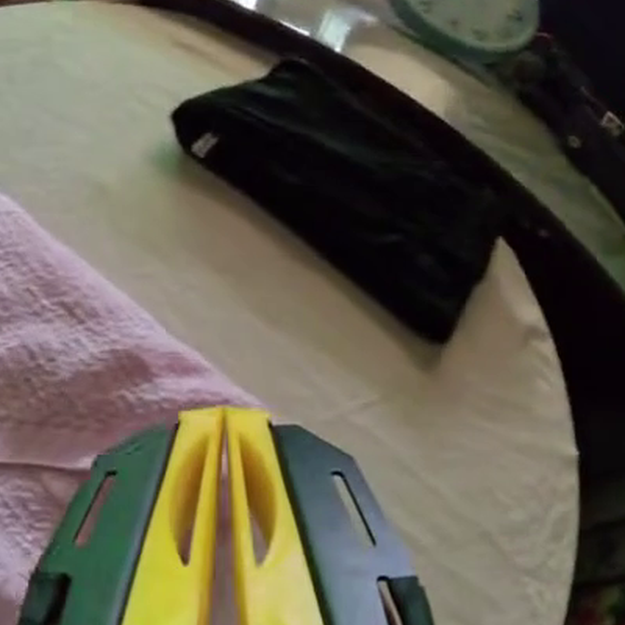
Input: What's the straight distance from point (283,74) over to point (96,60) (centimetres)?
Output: I'd say 21.0 centimetres.
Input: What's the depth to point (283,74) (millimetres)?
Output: Roughly 451 millimetres from the viewpoint.
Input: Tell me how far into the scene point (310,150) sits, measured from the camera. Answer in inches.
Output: Around 15.1 inches.
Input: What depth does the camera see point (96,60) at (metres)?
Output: 0.428 metres or so.
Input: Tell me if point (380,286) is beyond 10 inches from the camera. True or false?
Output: true
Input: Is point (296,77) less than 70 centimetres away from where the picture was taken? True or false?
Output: true
